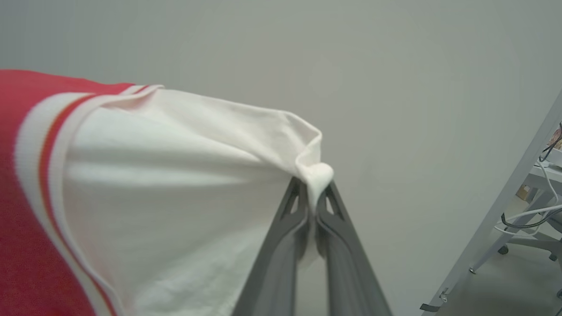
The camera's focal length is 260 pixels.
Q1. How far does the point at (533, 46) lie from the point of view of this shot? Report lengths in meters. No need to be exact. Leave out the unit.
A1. 0.33

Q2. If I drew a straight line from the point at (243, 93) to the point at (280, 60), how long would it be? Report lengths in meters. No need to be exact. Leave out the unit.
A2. 0.09

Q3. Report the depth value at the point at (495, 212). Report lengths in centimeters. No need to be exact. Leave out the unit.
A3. 44

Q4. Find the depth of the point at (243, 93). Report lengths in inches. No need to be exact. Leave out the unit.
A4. 18

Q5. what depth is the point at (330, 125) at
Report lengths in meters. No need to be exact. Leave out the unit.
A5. 0.46

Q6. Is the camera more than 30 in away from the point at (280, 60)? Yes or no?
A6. no

